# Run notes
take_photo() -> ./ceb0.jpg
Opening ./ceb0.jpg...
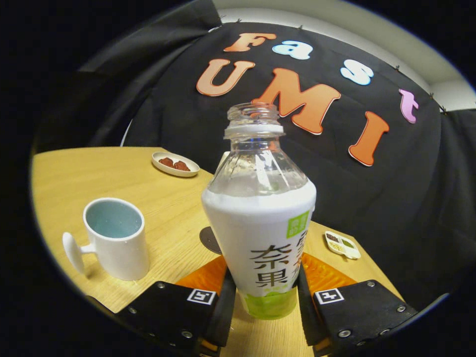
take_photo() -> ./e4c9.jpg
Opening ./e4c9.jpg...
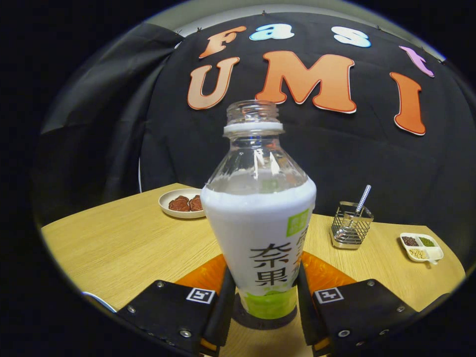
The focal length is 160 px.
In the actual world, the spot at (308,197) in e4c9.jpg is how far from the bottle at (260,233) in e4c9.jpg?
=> 30 millimetres
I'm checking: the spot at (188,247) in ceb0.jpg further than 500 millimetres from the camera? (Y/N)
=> N
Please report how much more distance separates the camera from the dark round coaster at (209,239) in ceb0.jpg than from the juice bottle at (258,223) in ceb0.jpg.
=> 206 millimetres
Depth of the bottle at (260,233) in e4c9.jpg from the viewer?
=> 70 millimetres
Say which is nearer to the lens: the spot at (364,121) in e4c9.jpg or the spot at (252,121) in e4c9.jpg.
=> the spot at (252,121) in e4c9.jpg
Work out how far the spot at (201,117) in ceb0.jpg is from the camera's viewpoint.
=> 749 millimetres
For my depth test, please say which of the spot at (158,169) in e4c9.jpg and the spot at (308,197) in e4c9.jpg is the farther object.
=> the spot at (158,169) in e4c9.jpg
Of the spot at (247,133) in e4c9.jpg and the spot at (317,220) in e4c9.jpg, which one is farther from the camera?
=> the spot at (317,220) in e4c9.jpg
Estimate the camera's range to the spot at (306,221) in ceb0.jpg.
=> 74 millimetres
